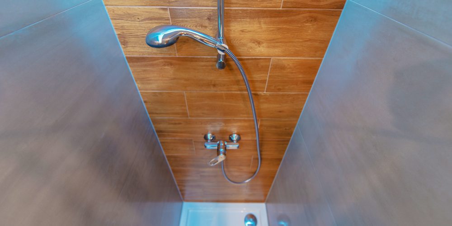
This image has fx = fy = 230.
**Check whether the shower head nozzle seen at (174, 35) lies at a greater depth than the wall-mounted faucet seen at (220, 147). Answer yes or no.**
no

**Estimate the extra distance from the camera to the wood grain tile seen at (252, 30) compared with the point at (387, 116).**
Behind the point at (387, 116), at a greater camera distance, sits the wood grain tile seen at (252, 30), by 12.2 inches.

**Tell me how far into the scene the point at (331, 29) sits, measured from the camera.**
The camera is separated from the point at (331, 29) by 37.9 inches.

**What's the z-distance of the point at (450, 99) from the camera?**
The camera depth at the point at (450, 99) is 20.6 inches.

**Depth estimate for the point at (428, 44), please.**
The z-distance from the camera to the point at (428, 44) is 22.4 inches.

